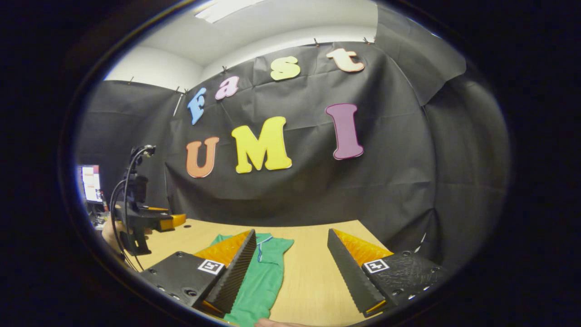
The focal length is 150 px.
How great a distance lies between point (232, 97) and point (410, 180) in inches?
48.67

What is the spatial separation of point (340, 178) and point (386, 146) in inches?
11.62

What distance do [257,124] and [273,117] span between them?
0.10 m

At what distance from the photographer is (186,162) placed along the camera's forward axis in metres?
0.89

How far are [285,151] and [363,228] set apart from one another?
581 mm

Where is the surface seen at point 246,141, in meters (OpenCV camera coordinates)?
(-0.262, -0.177, 0.806)

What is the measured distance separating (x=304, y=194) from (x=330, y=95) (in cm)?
62.0

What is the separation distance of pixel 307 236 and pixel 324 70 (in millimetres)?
1064

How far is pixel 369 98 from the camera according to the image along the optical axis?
1.981 ft

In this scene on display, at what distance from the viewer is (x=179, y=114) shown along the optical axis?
100.6 cm

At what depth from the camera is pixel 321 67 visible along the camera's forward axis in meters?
0.70

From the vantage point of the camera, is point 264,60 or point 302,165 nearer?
point 302,165

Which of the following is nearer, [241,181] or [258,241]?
[258,241]

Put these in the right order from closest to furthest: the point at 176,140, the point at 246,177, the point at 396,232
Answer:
1. the point at 396,232
2. the point at 246,177
3. the point at 176,140

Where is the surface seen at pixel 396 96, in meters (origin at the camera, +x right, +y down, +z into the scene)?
(0.571, -0.441, 0.544)

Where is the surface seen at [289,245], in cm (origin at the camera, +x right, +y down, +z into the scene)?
(-0.8, 36.5, 53.0)

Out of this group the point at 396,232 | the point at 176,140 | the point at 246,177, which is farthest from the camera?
the point at 176,140

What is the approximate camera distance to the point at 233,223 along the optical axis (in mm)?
821

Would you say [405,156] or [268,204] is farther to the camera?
[268,204]

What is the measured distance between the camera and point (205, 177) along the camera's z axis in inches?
33.33

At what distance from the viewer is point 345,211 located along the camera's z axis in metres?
0.69

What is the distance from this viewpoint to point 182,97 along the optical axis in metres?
1.05

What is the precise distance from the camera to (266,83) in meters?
0.80
